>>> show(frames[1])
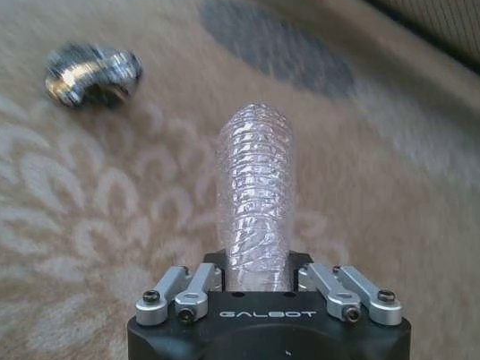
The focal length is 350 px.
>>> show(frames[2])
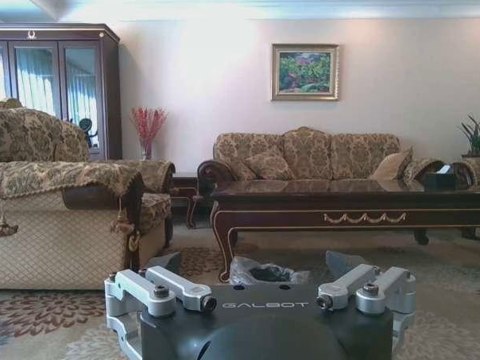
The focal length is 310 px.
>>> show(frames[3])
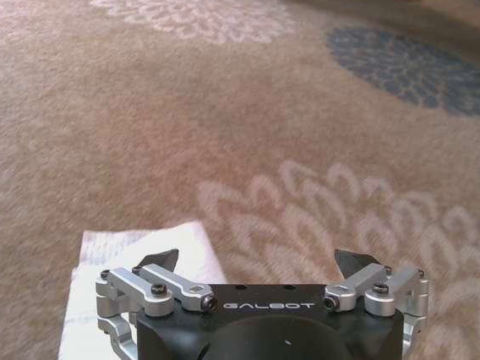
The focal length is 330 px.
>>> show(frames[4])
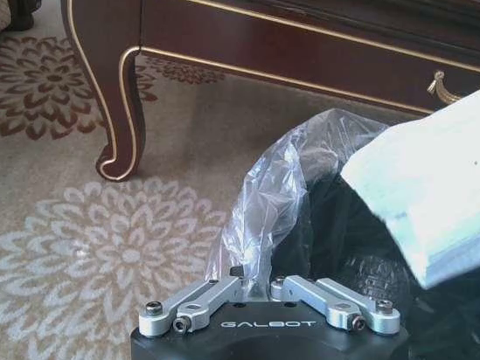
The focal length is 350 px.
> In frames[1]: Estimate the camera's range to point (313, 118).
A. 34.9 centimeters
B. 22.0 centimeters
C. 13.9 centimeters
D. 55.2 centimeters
D
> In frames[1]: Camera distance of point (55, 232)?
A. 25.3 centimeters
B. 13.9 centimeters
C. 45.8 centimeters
A
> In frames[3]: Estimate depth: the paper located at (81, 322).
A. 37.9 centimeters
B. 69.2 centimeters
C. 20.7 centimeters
C
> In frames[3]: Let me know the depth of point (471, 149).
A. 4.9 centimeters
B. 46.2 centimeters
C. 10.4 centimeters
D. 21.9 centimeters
B
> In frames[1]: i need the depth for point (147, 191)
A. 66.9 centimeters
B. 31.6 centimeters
B
